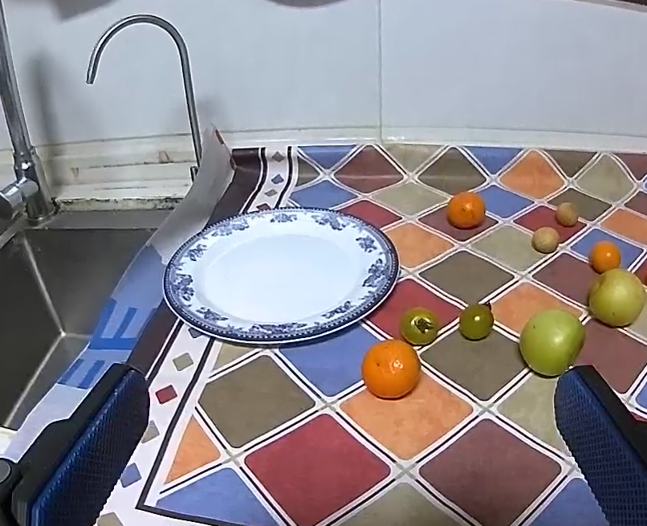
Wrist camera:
Query: How far apart are the spot at column 567, row 230 and the spot at column 94, row 12 in real space, point to point, in cm? Roughly is fine.
Result: 67 centimeters
Query: Judging by depth only, is the spot at column 30, row 292 nearer to the viewer than the spot at column 567, row 230?
Result: no
Query: How much is the distance from the spot at column 111, row 443 to the spot at column 30, row 292, in cm? Roughly is fine.
Result: 67 centimeters
Query: closer to camera: the spot at column 94, row 12 or the spot at column 111, row 443?
Result: the spot at column 111, row 443
Query: How far off is the spot at column 81, row 491 from whoever took this picture, in cm? Roughly is fine.
Result: 8 centimeters
Query: which one is more distant the spot at column 368, row 419 or the spot at column 508, row 245
Result: the spot at column 508, row 245
